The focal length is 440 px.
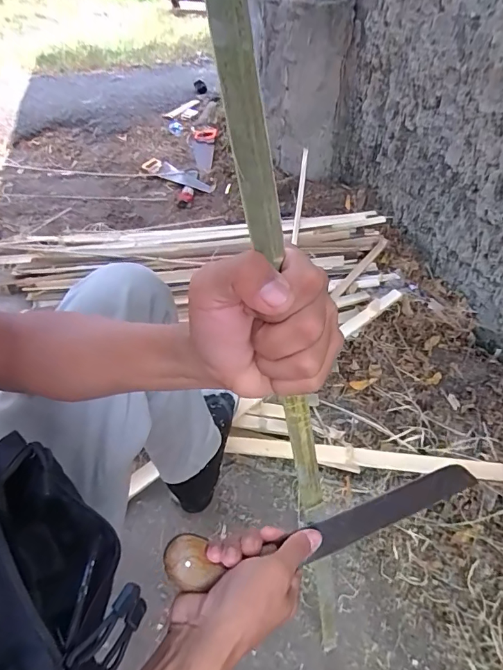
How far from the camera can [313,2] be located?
1344 mm

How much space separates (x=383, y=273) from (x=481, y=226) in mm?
264

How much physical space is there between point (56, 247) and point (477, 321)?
1270mm

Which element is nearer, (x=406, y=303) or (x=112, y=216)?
(x=406, y=303)

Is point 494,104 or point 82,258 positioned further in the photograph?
point 82,258

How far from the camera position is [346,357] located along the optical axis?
1.01 meters

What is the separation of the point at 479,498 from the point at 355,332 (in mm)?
436

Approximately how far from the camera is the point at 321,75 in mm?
1475

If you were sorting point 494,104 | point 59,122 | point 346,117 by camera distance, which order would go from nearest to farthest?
point 494,104
point 346,117
point 59,122

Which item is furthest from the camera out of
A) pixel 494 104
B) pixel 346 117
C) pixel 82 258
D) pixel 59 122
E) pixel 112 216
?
pixel 59 122

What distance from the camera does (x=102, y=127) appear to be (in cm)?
227.0

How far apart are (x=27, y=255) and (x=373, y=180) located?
114.5cm

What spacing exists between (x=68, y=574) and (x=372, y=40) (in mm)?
1517

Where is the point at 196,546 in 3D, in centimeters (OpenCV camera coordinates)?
(-4.4, 16.6, 34.2)

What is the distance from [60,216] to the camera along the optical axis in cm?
165.5

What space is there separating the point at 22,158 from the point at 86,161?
0.35m

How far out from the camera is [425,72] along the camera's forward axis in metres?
1.10

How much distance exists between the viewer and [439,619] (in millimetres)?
655

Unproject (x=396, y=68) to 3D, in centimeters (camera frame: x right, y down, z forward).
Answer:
(40.6, -74.8, 122.2)

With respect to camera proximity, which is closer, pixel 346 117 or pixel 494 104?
pixel 494 104

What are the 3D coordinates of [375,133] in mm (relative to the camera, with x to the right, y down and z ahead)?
(389, -636, 1373)

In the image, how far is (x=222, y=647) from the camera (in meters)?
0.30

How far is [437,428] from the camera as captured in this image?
0.87 meters
